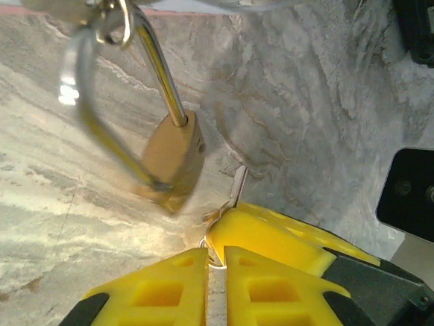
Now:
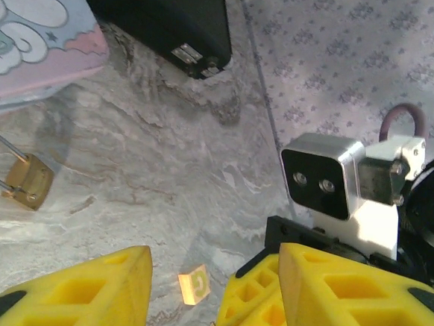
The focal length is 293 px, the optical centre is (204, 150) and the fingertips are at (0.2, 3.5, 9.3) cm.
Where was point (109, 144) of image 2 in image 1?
[289, 123]
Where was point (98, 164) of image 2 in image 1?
[265, 151]
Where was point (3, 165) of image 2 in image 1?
[143, 112]
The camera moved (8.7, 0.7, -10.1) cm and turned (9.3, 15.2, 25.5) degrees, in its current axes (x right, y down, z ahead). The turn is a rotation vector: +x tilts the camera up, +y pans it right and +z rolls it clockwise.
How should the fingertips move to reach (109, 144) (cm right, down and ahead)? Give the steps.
Same point in image 1: (289, 123)
Lens distortion: small
Without the rotation = (289, 123) rotated by (-9.3, -15.2, -25.5) degrees = (202, 154)
Disparity in x = 202 - 109 = 93 px
Pixels from centre = 202 - 204 = -2 px
Depth = (focal length * move right - pixels from centre * move ahead) / disparity = (293 * 8.7 - (-2) * (-10.1)) / 93 = (2549.1 - 20.2) / 93 = 2528.9 / 93 = 27.2 cm
Right of the camera = (x - centre x) * depth / focal length = (109 - 204) * 27.2 / 293 = -8.8 cm
Down from the camera = (y - centre y) * depth / focal length = (144 - 150) * 27.2 / 293 = -0.6 cm
From the fingertips = (right, down, depth) - fingertips = (-8.8, -0.6, 27.2) - (0.2, 3.5, 9.3) = (-9.0, -4.1, 17.9) cm
Between the fingers? no
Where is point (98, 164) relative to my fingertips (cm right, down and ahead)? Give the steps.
Same point in image 1: (265, 151)
Lens distortion: small
Without the rotation = (265, 151) rotated by (-9.3, -15.2, -25.5) degrees = (194, 188)
Disparity in x = 194 - 98 = 96 px
Pixels from centre = 194 - 204 = -10 px
Depth = (focal length * move right - pixels from centre * move ahead) / disparity = (293 * 8.7 - (-10) * (-10.1)) / 96 = (2549.1 - 101) / 96 = 2448.1 / 96 = 25.5 cm
Right of the camera = (x - centre x) * depth / focal length = (98 - 204) * 25.5 / 293 = -9.2 cm
Down from the camera = (y - centre y) * depth / focal length = (164 - 150) * 25.5 / 293 = 1.2 cm
From the fingertips = (right, down, depth) - fingertips = (-9.2, 1.2, 25.5) - (0.2, 3.5, 9.3) = (-9.4, -2.3, 16.2) cm
Between the fingers? no
